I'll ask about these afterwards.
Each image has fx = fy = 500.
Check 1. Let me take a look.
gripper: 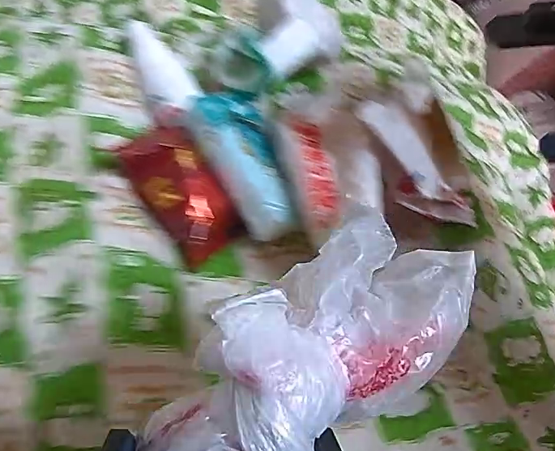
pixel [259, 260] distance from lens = 24.7 cm
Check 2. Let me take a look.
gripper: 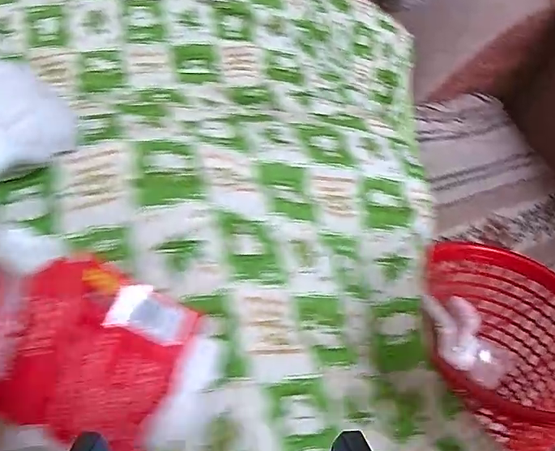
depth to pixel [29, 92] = 22.0 cm
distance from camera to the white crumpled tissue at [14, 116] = 20.9 cm
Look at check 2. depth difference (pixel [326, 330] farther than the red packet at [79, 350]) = 8.4 cm
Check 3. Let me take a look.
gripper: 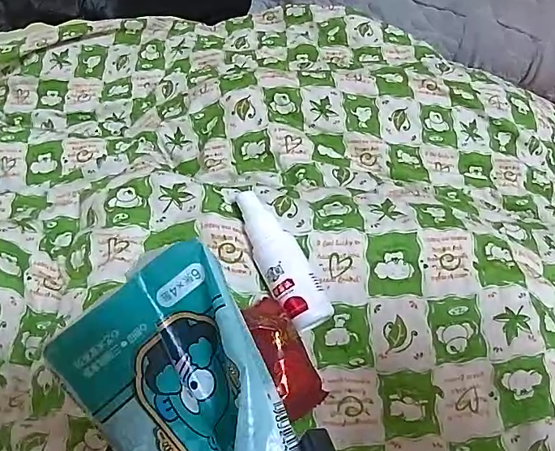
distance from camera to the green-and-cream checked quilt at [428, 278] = 32.5 cm
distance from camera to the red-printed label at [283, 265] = 30.3 cm
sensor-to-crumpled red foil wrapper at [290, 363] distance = 25.9 cm
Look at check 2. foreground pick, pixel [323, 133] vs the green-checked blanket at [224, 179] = the green-checked blanket at [224, 179]
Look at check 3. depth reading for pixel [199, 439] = 10.1 cm
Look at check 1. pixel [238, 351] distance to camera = 9.3 cm
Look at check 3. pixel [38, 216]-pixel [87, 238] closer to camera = pixel [87, 238]
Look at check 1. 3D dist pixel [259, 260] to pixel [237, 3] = 28.8 cm
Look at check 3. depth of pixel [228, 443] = 10.3 cm
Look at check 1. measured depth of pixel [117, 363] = 17.0 cm
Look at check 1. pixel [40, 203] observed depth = 20.8 cm
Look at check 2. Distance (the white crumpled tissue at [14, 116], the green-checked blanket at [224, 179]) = 11.9 cm
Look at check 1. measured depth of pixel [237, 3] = 42.8 cm
